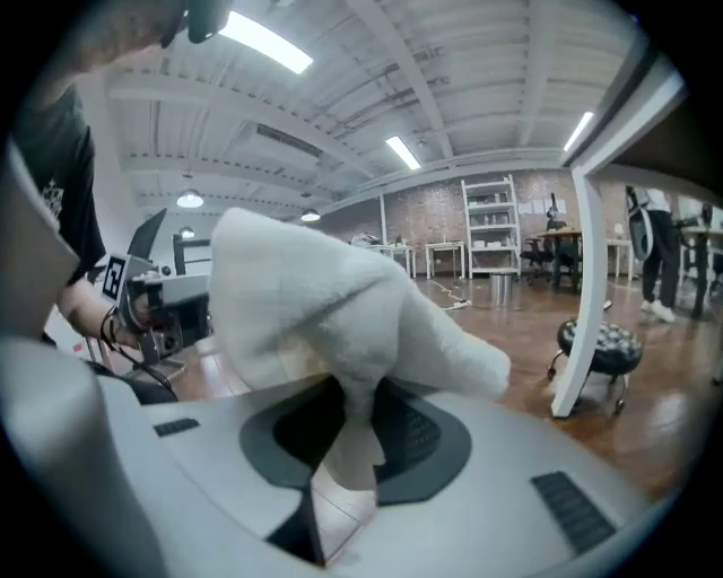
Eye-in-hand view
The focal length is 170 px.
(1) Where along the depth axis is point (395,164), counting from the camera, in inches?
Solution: 151.0
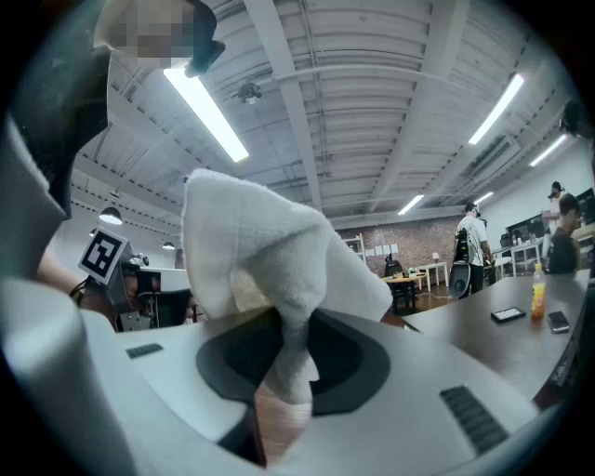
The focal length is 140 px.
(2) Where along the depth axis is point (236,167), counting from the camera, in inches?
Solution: 93.9
